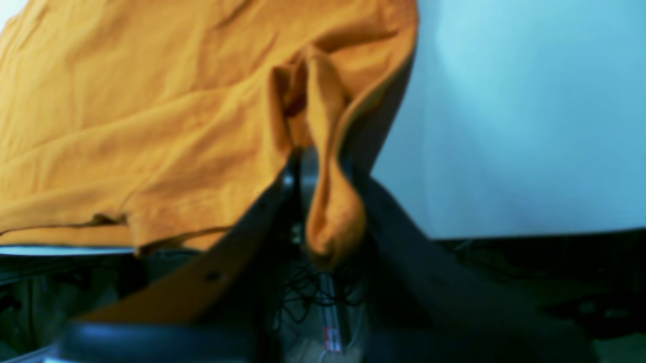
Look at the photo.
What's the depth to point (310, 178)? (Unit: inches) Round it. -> 4 in
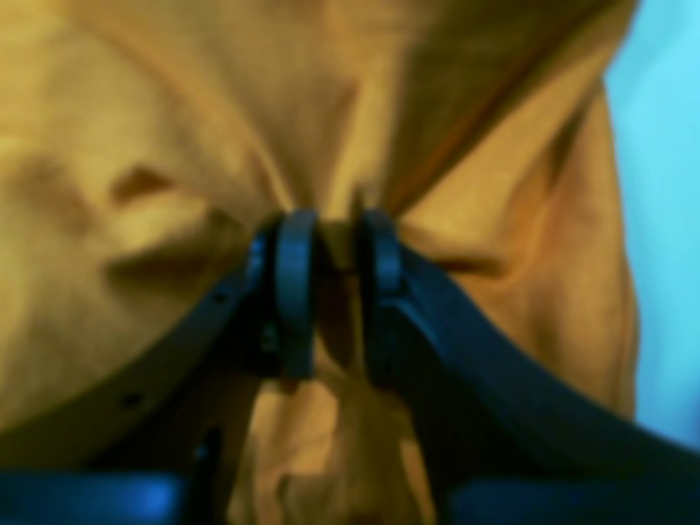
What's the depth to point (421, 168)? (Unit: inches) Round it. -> 4 in
